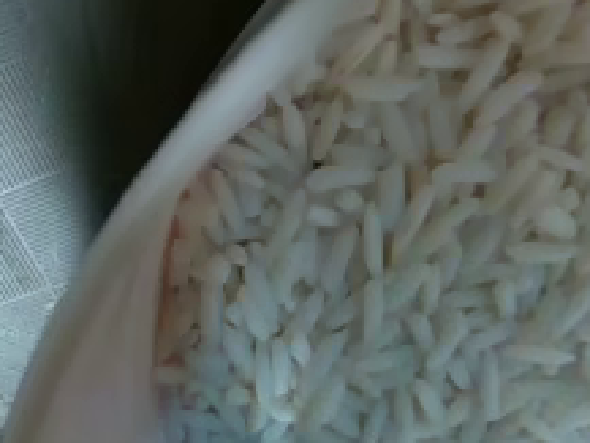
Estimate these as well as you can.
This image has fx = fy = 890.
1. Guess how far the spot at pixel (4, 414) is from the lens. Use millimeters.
106
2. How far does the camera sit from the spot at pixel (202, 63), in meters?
0.087
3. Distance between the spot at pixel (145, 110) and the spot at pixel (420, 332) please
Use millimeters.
36
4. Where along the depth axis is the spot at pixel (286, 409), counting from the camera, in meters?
0.093
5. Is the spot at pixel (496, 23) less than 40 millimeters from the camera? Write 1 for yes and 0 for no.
0
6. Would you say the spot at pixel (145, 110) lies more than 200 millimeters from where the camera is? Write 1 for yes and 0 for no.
0
